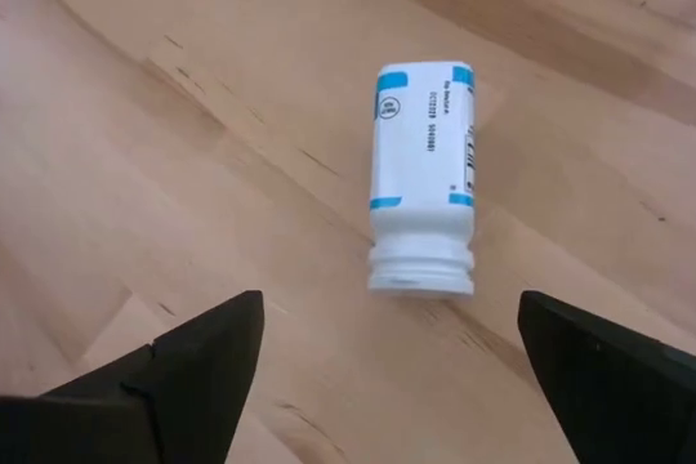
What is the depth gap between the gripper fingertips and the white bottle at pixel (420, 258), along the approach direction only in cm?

Around 3.2 cm.

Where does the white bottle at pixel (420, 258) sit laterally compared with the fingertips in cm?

Right: 1.1 cm.

